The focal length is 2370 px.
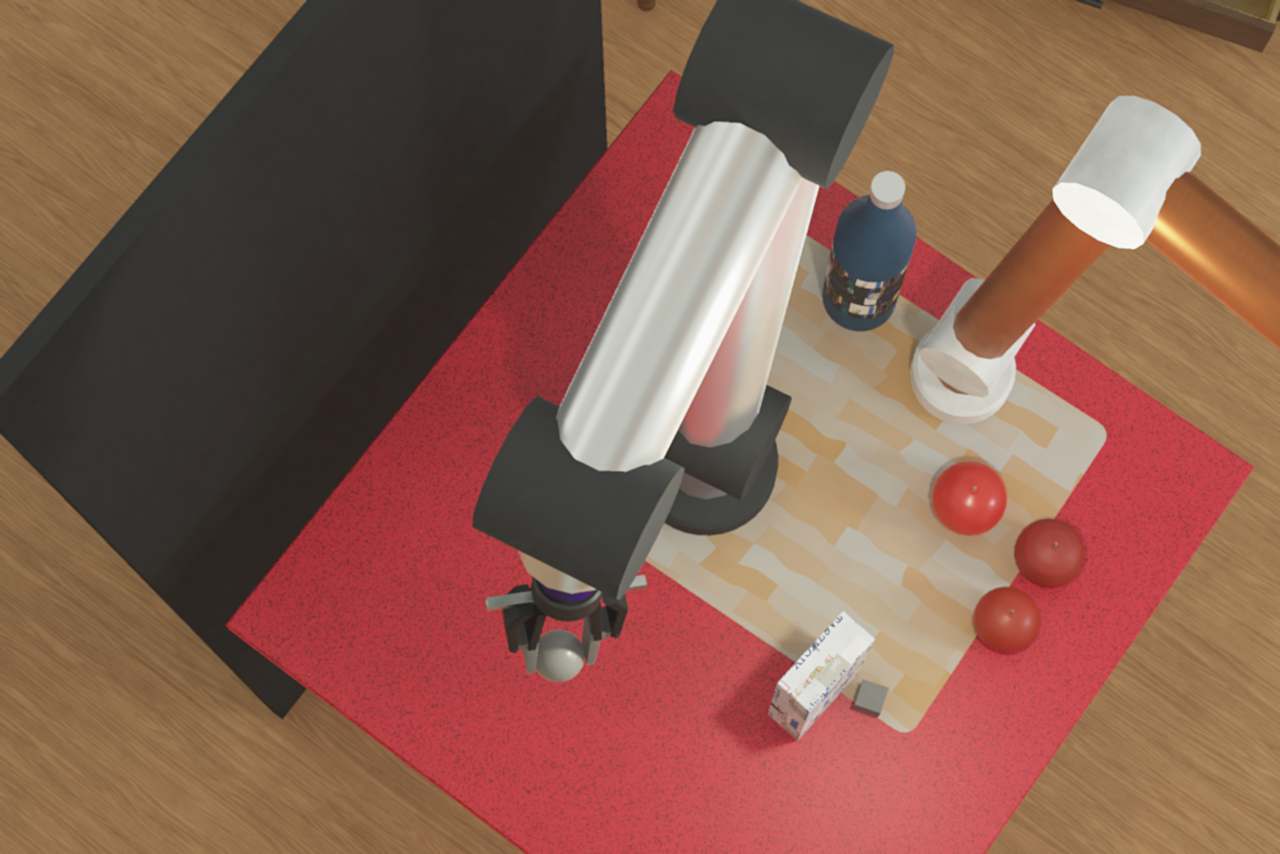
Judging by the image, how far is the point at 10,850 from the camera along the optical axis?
10.478 ft

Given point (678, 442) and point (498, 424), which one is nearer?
point (678, 442)

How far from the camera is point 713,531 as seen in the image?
2325 millimetres

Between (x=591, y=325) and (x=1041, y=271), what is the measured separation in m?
0.588

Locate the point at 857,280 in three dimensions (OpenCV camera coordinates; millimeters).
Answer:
(207, -140, 2261)

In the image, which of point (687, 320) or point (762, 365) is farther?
point (762, 365)

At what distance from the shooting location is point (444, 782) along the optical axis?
2.281 metres

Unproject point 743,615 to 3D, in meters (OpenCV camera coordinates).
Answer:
(0.101, 0.185, 2.323)

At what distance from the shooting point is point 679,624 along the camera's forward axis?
7.617 feet

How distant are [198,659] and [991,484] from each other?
138.2cm

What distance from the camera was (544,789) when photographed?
227.8 centimetres

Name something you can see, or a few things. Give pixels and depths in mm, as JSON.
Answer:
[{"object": "box", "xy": [820, 675], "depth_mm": 2127}, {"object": "cube", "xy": [870, 698], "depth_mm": 2274}]

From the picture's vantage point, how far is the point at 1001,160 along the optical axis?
11.351ft

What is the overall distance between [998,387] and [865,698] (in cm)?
33.8

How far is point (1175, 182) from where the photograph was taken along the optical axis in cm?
175.8

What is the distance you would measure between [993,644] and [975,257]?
1.238 metres

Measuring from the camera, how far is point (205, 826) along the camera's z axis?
3202mm

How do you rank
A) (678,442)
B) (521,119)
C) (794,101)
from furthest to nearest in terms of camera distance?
(521,119), (678,442), (794,101)
